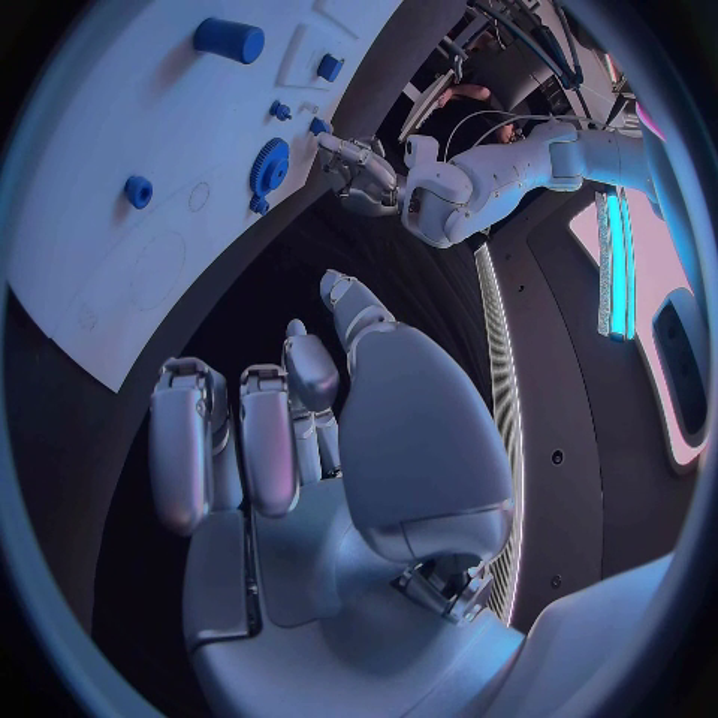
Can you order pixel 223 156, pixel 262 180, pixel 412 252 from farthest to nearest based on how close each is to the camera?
pixel 412 252, pixel 262 180, pixel 223 156

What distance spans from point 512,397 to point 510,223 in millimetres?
2277

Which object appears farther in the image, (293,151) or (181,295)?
(293,151)

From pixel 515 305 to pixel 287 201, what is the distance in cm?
226.1

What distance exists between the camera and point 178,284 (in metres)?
0.157

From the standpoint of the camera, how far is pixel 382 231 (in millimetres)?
1168

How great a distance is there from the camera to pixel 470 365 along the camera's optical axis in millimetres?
1367

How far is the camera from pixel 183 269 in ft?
0.502

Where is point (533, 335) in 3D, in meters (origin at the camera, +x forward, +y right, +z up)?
(1.368, 1.607, 0.161)

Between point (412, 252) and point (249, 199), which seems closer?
point (249, 199)

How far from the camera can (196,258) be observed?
0.165 m

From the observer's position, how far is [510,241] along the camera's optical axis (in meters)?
2.064

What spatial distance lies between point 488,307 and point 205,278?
2.530m

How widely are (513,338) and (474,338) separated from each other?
0.464 meters

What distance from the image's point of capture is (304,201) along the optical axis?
41.6 centimetres

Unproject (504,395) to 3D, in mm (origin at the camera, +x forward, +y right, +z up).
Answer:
(1402, 1275, -253)

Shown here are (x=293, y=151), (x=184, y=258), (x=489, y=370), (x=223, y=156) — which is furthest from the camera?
(x=489, y=370)

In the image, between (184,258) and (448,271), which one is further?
(448,271)

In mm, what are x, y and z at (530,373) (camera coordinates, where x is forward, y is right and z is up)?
(1276, 1456, -99)

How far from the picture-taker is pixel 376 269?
1.001 m

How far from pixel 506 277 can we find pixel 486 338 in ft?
2.581

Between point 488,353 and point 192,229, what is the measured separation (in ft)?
6.998

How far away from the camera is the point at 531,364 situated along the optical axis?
1.293m
